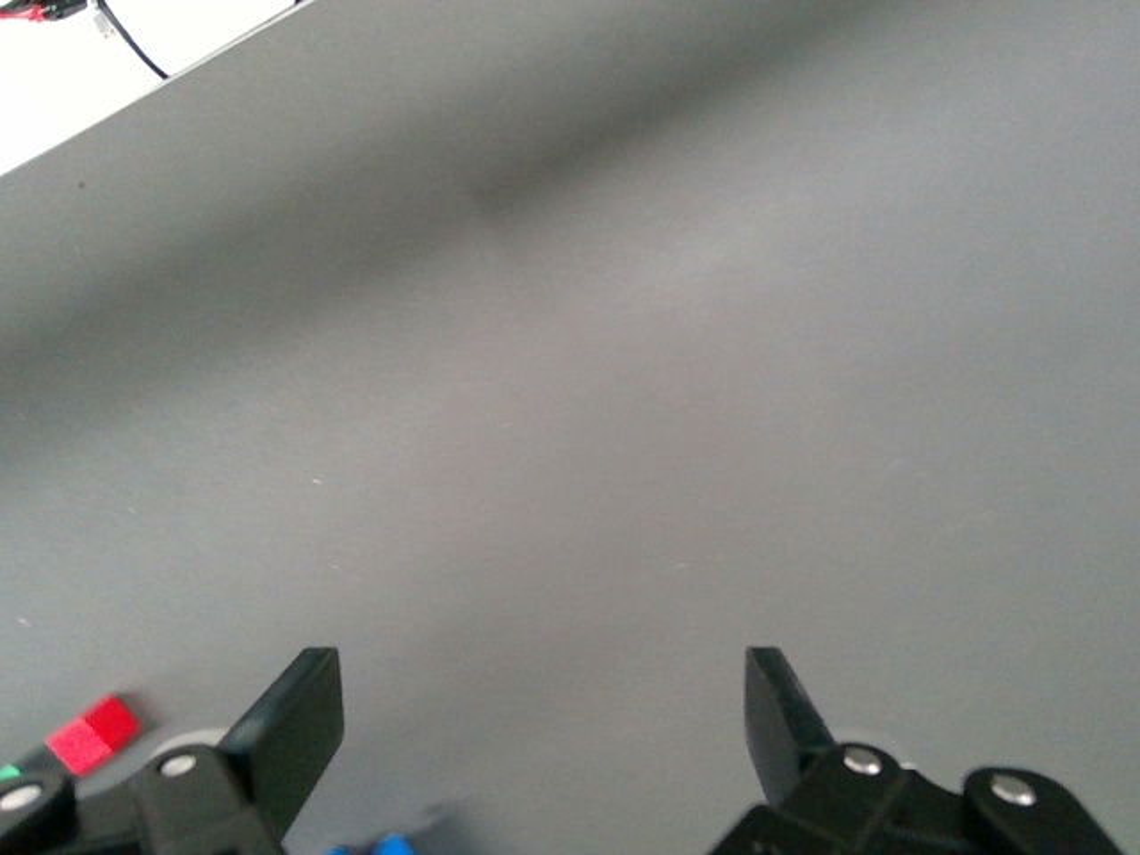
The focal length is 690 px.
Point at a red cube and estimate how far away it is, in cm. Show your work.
Location: (89, 734)
Endpoints: (80, 715), (110, 757)
Span in the image = √((110 - 80)² + (757 - 715)²) = 52 px
Real span ≈ 4.1 cm
Depth = focal length · real span / span in the image = 690 · 4.1 / 52 = 54.4 cm
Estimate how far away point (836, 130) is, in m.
0.52
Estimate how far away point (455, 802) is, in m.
0.58
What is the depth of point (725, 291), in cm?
53.1
